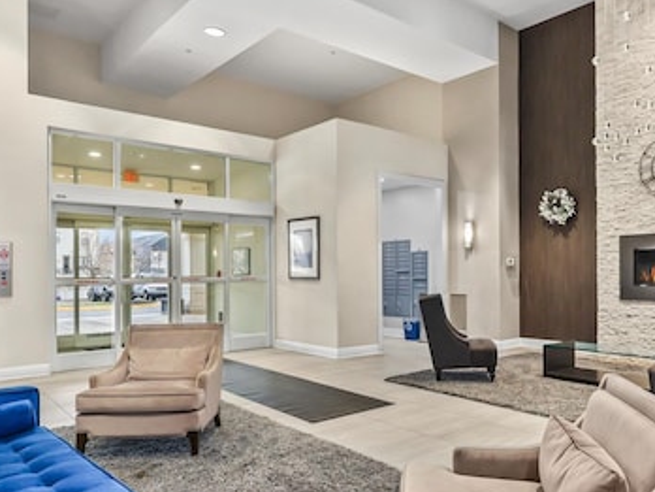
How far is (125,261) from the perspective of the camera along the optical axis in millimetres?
7835

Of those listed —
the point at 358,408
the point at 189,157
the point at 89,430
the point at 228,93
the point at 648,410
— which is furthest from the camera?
the point at 228,93

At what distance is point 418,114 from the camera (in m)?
9.79

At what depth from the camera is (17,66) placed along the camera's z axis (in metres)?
6.65

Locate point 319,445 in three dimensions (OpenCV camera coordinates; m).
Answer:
(-0.05, 1.40, 3.93)

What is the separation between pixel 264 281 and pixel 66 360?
9.84ft

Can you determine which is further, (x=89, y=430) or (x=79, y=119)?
(x=79, y=119)

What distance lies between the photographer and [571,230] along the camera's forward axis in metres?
8.24

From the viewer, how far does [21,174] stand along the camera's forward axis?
6.73m

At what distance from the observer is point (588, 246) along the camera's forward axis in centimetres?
804

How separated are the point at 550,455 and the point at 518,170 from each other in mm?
7508

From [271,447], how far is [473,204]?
6.07 metres

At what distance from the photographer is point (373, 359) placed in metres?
7.82

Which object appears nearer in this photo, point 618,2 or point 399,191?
point 618,2

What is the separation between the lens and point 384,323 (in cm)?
1118

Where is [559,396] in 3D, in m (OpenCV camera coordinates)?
(2.27, 1.46, 5.21)

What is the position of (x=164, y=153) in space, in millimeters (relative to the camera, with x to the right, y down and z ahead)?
(-2333, -1350, 8154)

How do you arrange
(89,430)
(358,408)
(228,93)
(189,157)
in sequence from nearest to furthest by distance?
1. (89,430)
2. (358,408)
3. (189,157)
4. (228,93)

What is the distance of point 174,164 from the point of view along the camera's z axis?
829 centimetres

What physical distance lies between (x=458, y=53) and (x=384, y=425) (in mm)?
5699

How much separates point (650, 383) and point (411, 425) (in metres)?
2.13

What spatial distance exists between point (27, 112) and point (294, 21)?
3.38 m
